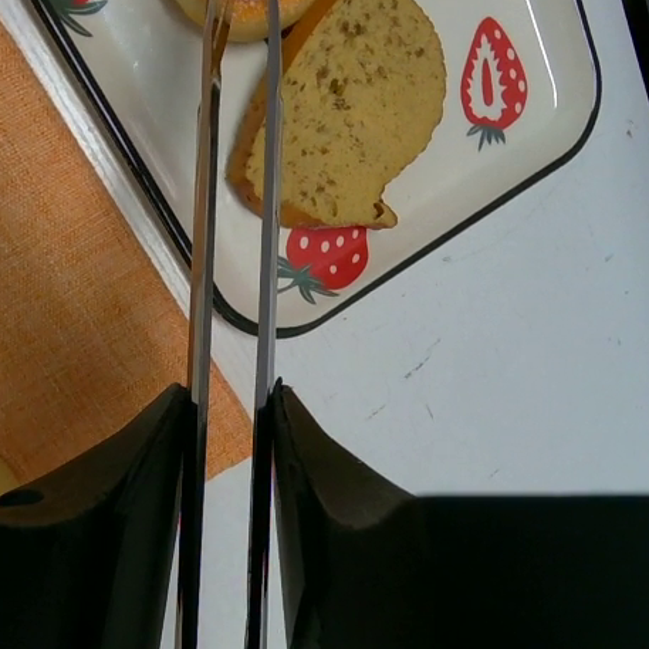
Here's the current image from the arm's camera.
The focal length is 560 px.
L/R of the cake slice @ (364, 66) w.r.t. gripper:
right
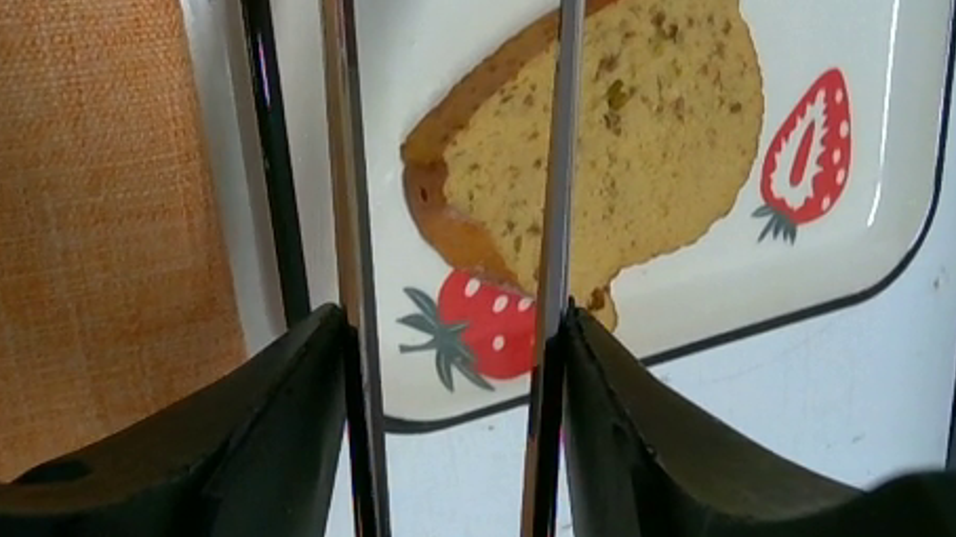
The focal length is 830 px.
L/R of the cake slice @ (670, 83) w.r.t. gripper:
right
